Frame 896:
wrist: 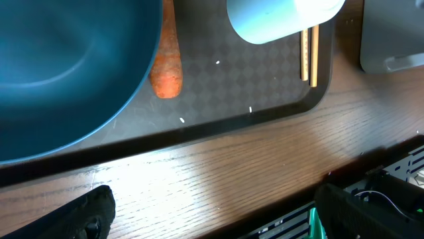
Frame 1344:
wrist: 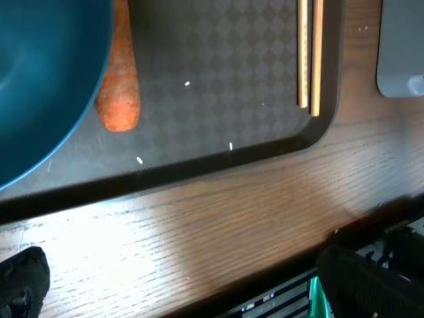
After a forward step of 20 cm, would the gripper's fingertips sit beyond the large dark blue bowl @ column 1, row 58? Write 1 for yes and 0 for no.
1

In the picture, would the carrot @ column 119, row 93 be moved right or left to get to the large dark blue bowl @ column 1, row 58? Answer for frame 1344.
Left.

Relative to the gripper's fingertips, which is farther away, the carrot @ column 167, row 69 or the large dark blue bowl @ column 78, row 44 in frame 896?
The large dark blue bowl.

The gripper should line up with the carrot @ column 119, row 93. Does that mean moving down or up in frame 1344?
Up.

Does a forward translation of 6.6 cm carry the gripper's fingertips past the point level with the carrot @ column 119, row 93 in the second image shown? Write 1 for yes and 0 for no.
0

